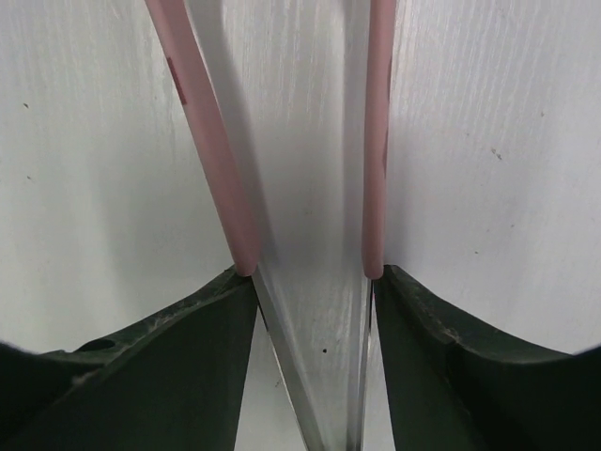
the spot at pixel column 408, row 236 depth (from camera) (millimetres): 144
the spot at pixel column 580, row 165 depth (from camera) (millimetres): 134
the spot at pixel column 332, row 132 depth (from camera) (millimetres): 133
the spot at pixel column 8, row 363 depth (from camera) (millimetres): 38
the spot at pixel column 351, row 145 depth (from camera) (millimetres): 135
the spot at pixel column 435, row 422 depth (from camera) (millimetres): 74
